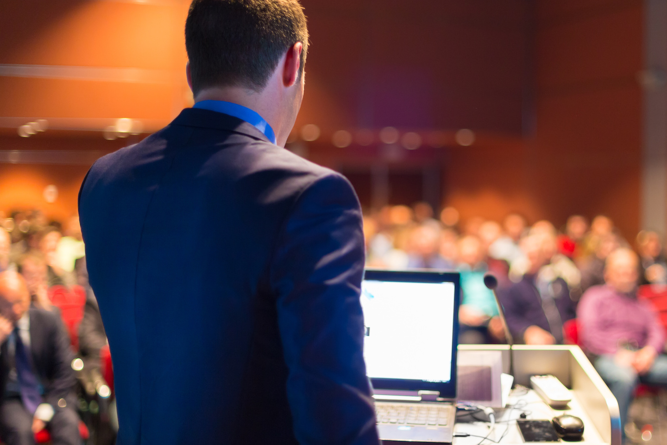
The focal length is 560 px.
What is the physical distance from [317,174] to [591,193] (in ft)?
29.0

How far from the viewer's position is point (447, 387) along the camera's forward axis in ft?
5.26

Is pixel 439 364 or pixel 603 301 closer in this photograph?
pixel 439 364

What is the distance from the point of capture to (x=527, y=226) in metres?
8.84

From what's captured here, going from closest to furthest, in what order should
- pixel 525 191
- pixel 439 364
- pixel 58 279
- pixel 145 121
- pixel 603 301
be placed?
1. pixel 439 364
2. pixel 58 279
3. pixel 603 301
4. pixel 145 121
5. pixel 525 191

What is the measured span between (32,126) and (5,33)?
324mm

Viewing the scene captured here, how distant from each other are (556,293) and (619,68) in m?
4.89

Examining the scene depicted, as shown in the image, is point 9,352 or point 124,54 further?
point 124,54

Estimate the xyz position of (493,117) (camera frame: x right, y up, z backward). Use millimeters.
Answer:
(2363, 1547, -8320)

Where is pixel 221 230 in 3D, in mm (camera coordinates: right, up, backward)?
(-145, -10, -726)

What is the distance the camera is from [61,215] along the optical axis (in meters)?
2.20

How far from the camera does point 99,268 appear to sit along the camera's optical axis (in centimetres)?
85

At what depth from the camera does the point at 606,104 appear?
8.25 meters

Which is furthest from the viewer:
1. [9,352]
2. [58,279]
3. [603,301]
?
[603,301]

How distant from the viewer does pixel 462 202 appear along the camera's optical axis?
11.4 m

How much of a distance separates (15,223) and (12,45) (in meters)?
0.66

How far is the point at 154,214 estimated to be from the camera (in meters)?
0.78

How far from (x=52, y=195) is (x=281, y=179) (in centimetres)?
174

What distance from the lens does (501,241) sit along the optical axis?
23.0 feet

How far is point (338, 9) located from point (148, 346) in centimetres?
687

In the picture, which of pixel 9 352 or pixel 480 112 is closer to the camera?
pixel 9 352

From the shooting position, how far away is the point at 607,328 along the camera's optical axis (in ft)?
13.6

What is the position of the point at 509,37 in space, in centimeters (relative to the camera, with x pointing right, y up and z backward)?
(257, 270, -823)
